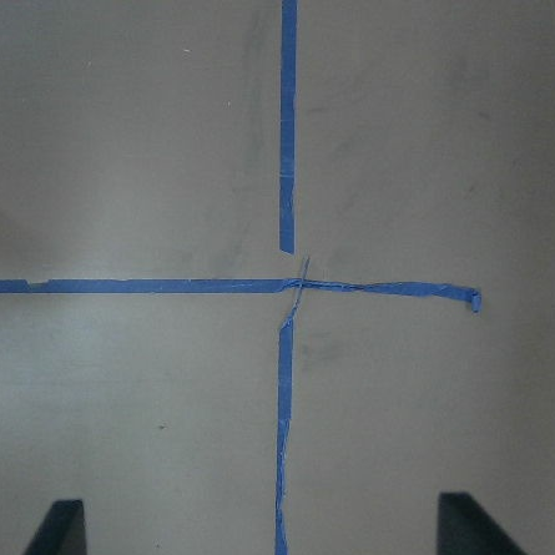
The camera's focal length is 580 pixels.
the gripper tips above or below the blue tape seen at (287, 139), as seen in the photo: below
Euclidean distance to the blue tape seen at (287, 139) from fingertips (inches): 11.4
